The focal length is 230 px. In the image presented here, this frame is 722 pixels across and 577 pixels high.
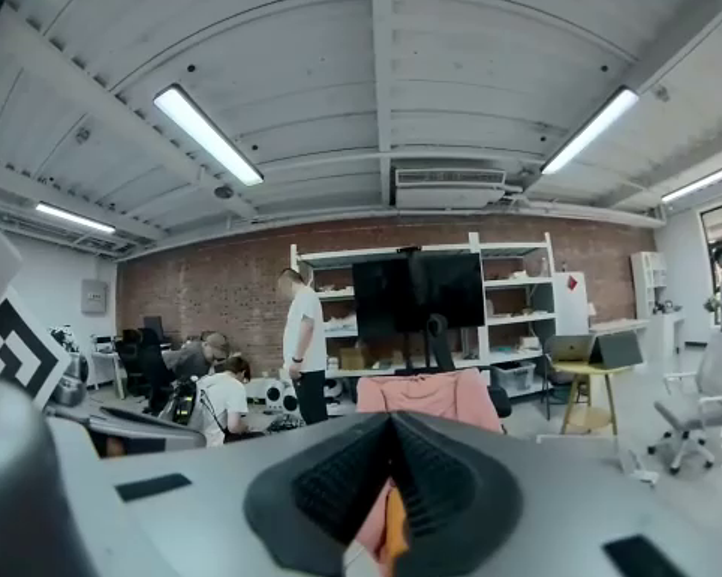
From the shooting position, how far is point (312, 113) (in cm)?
168.5

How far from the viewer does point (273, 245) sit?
3.282 metres

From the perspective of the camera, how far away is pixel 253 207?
10.802 ft

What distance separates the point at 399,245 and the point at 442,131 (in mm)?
1523

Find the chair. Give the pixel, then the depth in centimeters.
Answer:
[429,397], 102.0 centimeters

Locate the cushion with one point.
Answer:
(391, 529)

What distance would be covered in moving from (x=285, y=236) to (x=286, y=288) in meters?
1.641

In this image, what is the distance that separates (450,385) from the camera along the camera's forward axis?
41.01 inches

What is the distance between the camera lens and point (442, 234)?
9.800ft

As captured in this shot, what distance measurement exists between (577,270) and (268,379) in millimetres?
4998

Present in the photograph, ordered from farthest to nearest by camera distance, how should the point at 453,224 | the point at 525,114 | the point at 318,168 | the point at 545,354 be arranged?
the point at 453,224 > the point at 318,168 > the point at 545,354 > the point at 525,114

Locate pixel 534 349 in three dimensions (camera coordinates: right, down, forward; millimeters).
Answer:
(2036, 726, 2177)

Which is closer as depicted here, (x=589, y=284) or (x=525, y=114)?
(x=525, y=114)

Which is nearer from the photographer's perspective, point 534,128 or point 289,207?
point 534,128

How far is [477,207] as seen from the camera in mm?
2816

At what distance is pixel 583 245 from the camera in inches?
105.16

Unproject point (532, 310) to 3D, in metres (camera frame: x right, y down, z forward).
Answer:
(2.117, 0.269, 2.338)

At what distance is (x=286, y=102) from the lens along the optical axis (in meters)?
1.543

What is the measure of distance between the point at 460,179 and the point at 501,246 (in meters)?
0.899
